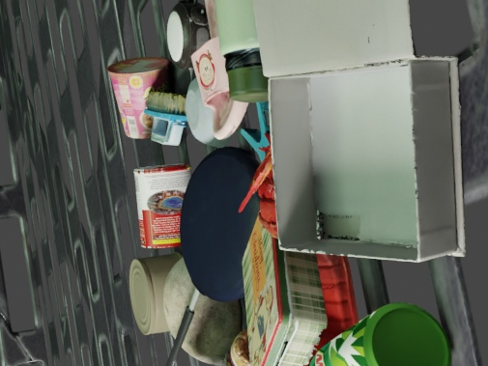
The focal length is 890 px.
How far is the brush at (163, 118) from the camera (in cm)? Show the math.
Opposite edges: (165, 92), (165, 145)
Real span across the line of sight ~ 7.8 cm
Span in pixels = 145 - 92 = 53 px
Distance = focal length * real span / span in pixels = 890 * 7.8 / 53 = 131.0 cm
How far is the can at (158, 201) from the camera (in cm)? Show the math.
Opposite edges: (161, 165), (161, 249)
Real span across the line of sight ~ 12.5 cm
Span in pixels = 249 - 165 = 84 px
Distance = focal length * real span / span in pixels = 890 * 12.5 / 84 = 132.4 cm
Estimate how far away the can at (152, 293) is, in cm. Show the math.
Opposite edges: (158, 255), (144, 335)
Real span across the line of sight ~ 13.1 cm
Span in pixels = sqrt((158 - 144)**2 + (335 - 255)**2) = 81 px
Distance = focal length * real span / span in pixels = 890 * 13.1 / 81 = 143.9 cm
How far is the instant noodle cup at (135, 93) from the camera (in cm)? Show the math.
Opposite edges: (138, 57), (138, 139)
Real span across the line of sight ~ 12.8 cm
Span in pixels = 139 - 57 = 82 px
Distance = focal length * real span / span in pixels = 890 * 12.8 / 82 = 138.9 cm
